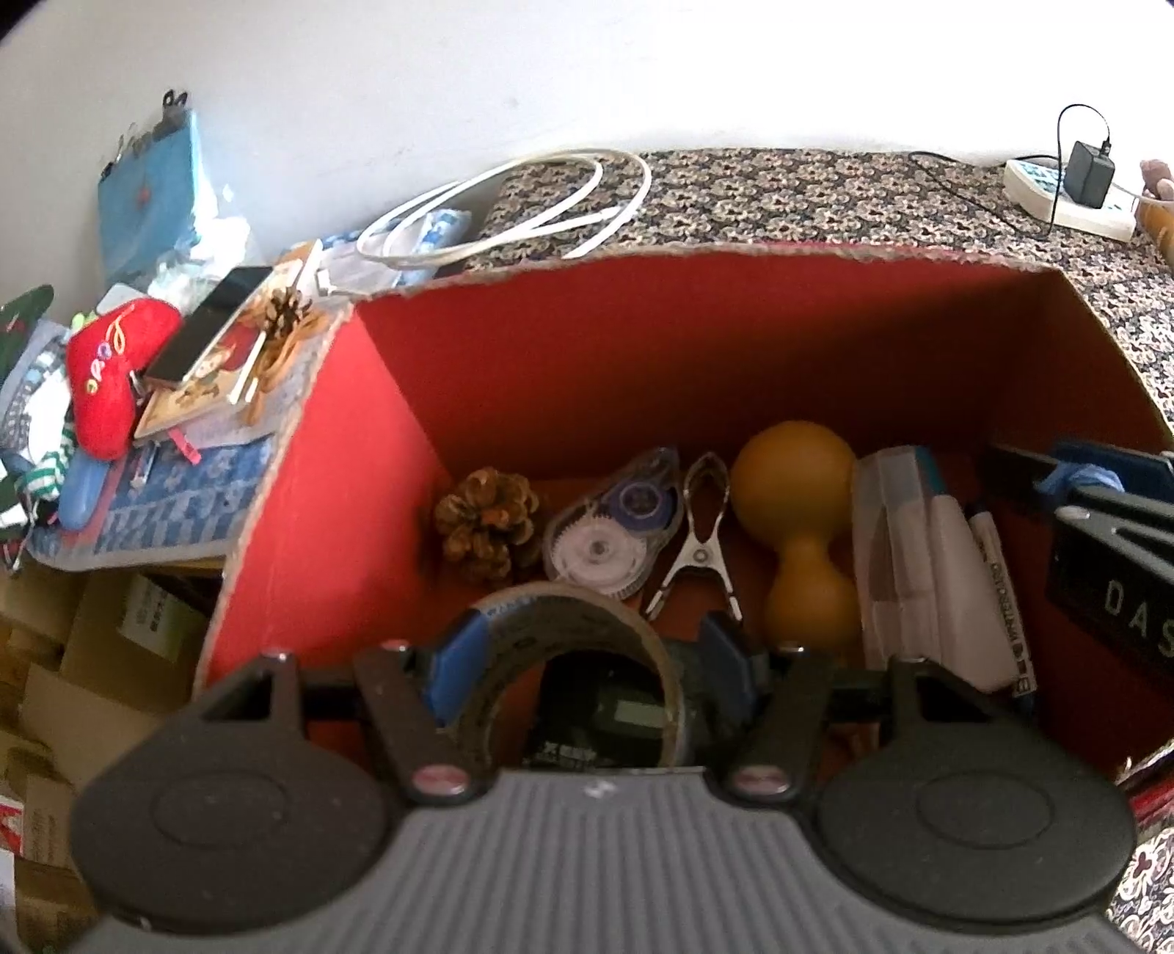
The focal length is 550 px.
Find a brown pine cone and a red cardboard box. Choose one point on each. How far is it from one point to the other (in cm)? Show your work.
Brown pine cone: pixel (485, 523), depth ≈ 22.3 cm
Red cardboard box: pixel (661, 353), depth ≈ 20.6 cm
Difference across the image ≈ 9.7 cm
Depth difference = 22.3 − 20.6 = 1.7 cm
Straight-line distance = √(difference across the image² + depth difference²) = √(9.7² + 1.7²) = 9.8 cm
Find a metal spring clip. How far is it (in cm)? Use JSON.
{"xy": [698, 547], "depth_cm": 22.9}
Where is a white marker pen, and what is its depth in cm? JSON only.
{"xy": [1002, 599], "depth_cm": 19.5}
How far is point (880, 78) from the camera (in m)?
0.40
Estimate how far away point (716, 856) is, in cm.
4.7
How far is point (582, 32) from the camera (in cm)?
40.3
